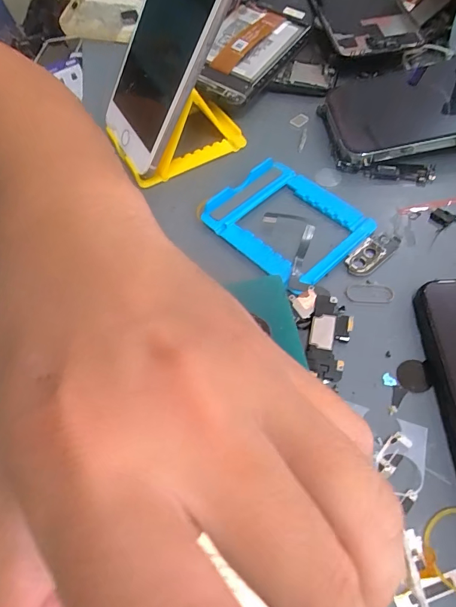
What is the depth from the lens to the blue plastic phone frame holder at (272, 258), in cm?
23.0
